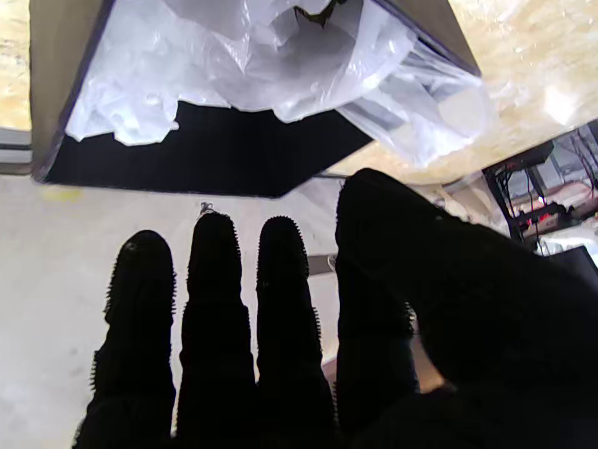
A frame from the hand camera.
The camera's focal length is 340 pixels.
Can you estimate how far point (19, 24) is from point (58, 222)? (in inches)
around 7.6 in
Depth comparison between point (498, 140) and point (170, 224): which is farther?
point (498, 140)
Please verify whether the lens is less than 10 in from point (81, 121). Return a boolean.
true
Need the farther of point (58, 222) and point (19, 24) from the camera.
point (58, 222)
